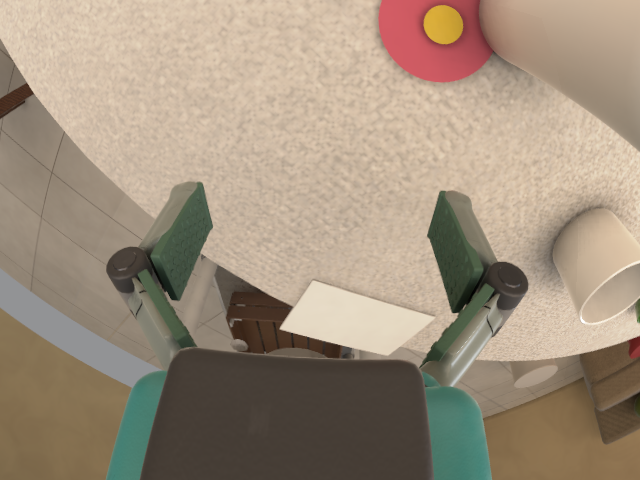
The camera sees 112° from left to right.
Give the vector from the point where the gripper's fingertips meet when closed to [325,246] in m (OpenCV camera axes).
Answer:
(0.005, 0.019, 0.145)

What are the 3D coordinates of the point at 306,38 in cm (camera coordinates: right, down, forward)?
(-0.8, -11.8, 16.8)

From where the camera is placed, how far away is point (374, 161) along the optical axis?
22.3 centimetres

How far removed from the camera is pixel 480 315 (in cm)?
8.1

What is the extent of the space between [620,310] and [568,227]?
4.23 inches

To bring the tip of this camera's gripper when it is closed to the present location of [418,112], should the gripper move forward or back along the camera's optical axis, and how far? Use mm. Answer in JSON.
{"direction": "forward", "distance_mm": 60}

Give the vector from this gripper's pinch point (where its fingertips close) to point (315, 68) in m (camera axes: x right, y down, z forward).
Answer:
(-0.003, -0.090, 0.045)

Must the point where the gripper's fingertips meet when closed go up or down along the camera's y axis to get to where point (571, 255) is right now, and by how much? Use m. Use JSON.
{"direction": "down", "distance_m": 0.028}

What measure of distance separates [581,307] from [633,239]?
80 mm

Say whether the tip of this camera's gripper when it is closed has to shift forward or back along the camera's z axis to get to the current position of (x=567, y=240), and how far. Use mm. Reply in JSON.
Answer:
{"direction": "forward", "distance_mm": 107}

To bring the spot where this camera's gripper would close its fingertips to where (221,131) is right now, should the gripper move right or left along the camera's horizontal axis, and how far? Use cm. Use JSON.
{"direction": "left", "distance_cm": 6.8}

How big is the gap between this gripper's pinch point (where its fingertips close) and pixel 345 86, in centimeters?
9.8

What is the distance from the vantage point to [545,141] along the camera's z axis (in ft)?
0.651

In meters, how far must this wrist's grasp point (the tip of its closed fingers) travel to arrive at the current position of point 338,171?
0.102

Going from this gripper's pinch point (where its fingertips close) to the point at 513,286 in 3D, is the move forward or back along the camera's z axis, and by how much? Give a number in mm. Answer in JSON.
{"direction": "back", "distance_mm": 49}

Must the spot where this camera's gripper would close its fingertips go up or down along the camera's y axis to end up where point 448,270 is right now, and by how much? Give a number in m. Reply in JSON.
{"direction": "down", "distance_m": 0.025}

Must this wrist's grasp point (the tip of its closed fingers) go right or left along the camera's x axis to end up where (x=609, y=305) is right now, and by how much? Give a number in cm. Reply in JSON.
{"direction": "right", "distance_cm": 29.2}

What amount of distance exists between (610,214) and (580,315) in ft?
0.326

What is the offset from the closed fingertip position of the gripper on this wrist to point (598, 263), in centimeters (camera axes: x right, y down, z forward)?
(23.0, 3.3, 6.6)

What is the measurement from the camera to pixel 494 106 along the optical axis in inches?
7.35
